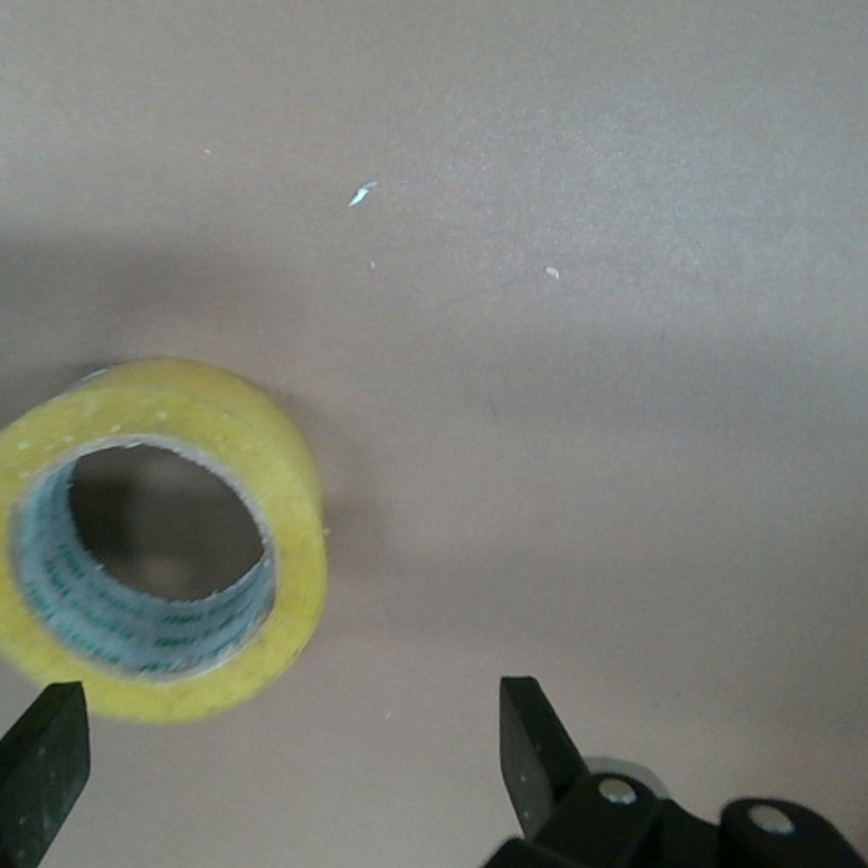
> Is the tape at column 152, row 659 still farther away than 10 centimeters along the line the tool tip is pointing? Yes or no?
No.
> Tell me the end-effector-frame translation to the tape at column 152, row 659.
5.0 centimeters left, 2.1 centimeters down and 6.4 centimeters forward.
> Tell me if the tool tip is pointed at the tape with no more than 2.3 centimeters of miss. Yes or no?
No.
